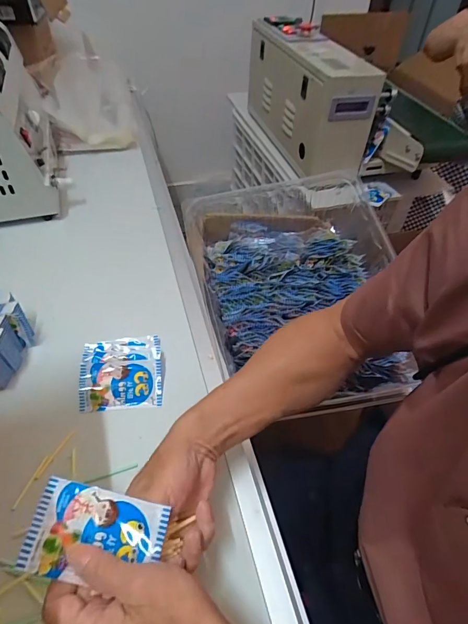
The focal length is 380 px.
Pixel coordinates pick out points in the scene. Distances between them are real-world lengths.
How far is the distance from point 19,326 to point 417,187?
104.4 cm

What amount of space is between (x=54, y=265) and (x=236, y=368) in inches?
18.81

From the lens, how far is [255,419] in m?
0.399

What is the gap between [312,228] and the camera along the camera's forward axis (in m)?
0.873

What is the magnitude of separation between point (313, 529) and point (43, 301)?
27.23 inches

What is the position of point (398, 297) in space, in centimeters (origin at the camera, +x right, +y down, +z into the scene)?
(13.9, -1.2, 32.5)

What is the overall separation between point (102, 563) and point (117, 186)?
0.786m

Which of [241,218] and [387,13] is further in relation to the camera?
[387,13]

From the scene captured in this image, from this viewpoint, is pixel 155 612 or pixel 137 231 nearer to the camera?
pixel 155 612

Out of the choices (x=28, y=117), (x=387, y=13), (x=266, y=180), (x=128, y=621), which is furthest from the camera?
(x=387, y=13)

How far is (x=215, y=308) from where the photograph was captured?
66.5 cm

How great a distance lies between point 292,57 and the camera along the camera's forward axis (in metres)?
1.075

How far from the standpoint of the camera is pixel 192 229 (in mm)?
779

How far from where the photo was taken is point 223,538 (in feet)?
1.291

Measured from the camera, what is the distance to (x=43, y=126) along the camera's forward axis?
858 mm

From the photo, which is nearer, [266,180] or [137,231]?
[137,231]

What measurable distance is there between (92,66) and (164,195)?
80.1cm

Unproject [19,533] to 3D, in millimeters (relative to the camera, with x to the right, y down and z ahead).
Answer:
(-222, 229, 397)

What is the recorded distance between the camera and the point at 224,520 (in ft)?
1.319

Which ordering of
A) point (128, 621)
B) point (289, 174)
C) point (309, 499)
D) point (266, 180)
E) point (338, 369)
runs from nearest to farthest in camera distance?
point (128, 621), point (338, 369), point (309, 499), point (289, 174), point (266, 180)

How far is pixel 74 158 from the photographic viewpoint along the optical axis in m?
0.988

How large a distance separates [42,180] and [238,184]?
1031mm

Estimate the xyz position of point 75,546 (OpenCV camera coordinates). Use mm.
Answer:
(-121, 180, 294)
